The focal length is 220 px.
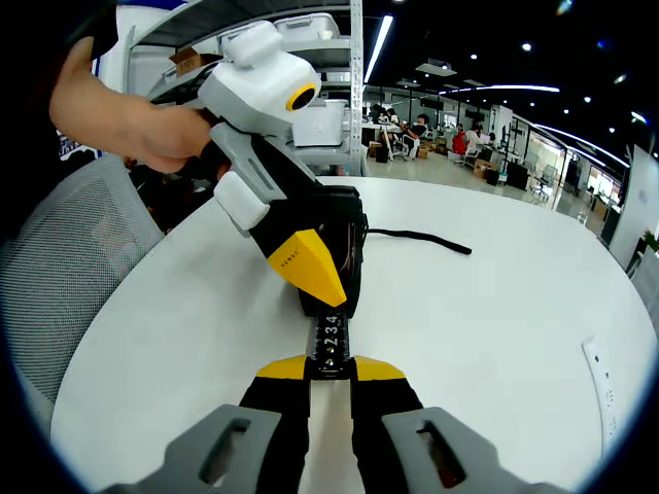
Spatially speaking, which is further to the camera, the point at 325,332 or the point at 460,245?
the point at 460,245

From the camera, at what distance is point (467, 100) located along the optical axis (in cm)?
392.4

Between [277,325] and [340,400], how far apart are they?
0.076 metres

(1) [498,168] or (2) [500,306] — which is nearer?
(2) [500,306]

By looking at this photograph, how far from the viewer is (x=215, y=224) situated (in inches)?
11.79

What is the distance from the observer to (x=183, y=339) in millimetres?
140

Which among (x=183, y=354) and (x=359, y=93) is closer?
(x=183, y=354)

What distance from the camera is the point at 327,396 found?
11.5 cm

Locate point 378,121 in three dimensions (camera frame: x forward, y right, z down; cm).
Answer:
(380.9, 90.9, -273.2)

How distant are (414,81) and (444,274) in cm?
636.7

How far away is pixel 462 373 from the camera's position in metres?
0.119

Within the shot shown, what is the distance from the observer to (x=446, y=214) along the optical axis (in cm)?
32.3

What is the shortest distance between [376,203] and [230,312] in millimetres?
276

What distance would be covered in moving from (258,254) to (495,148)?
528.9 centimetres

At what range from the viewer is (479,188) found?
110.90 inches

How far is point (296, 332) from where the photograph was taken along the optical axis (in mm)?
155

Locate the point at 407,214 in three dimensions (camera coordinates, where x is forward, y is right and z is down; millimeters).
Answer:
(316, 112, -62)

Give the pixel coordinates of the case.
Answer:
(346, 242)
